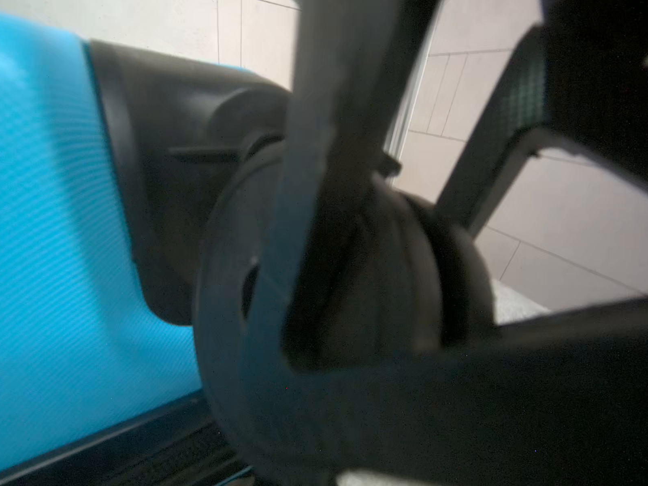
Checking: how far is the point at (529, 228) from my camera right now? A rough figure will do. Approximately 49 centimetres.
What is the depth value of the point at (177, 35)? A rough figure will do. Approximately 41 centimetres.
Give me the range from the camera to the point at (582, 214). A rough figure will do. Approximately 44 centimetres.
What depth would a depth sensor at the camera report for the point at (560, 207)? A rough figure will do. Approximately 45 centimetres.
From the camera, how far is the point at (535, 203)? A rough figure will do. Approximately 48 centimetres.
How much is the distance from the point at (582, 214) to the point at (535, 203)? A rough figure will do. Approximately 6 centimetres.
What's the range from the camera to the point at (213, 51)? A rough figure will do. Approximately 44 centimetres.
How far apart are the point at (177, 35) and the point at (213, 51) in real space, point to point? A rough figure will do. Approximately 6 centimetres.
